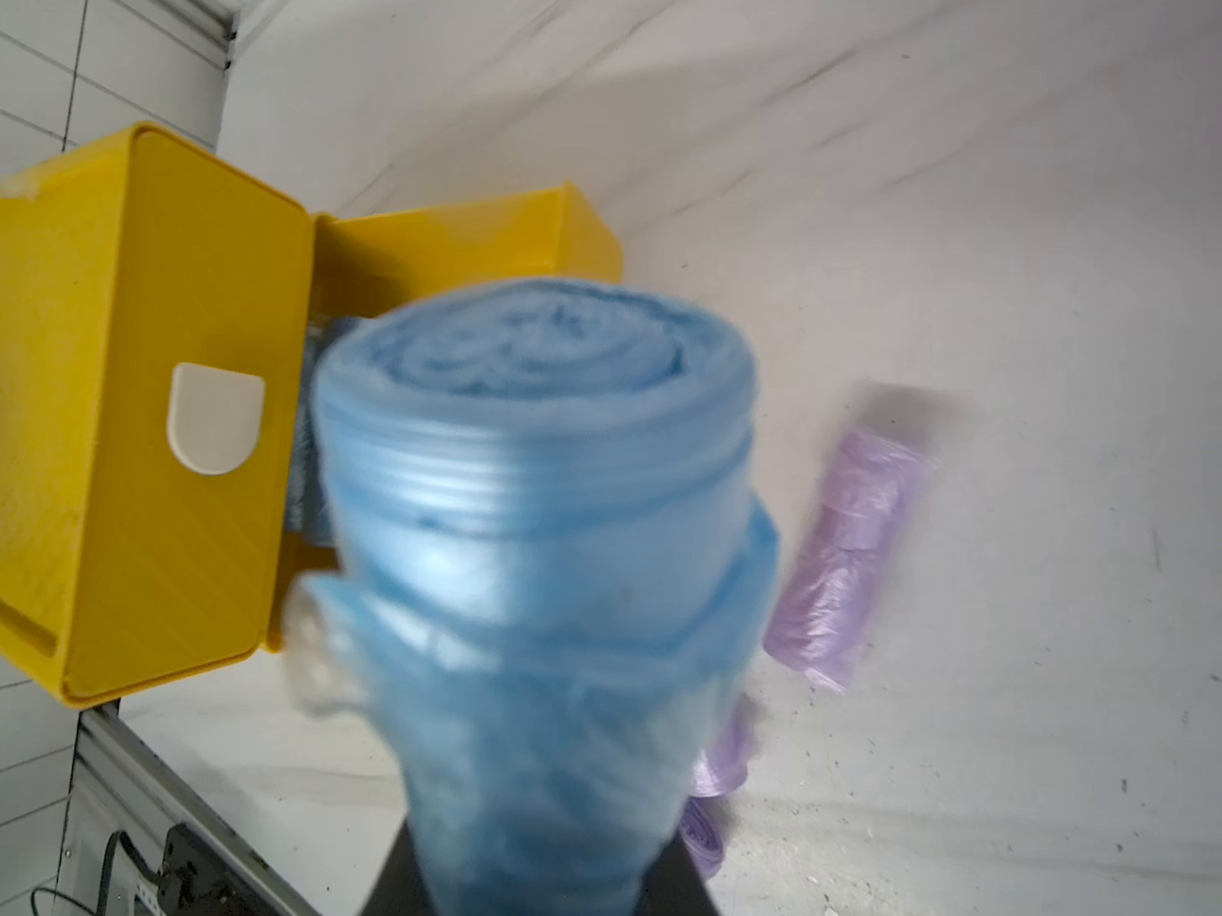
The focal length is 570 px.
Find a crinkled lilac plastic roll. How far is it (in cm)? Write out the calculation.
Location: (873, 478)
Endpoints: (802, 672), (889, 439)
Apparent size = √((889 − 802)² + (672 − 439)²) = 249 px
Actual size ≈ 10.1 cm
Depth = focal length × actual size ÷ apparent size = 570 × 10.1 ÷ 249 = 23.1 cm
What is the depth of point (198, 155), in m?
0.21
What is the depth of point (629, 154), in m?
0.35
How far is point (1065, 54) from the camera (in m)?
0.25
